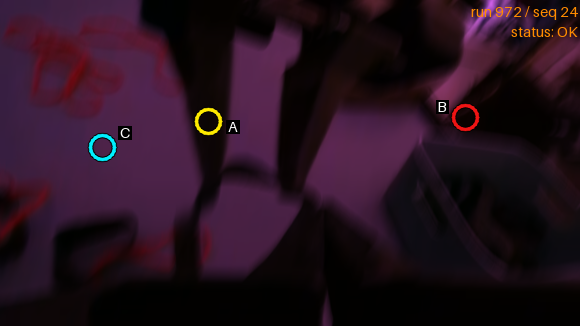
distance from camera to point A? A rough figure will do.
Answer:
Roughly 106 mm.
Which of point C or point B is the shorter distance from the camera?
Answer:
Point C, I think.
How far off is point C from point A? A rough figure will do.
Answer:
It comes to 189 mm.
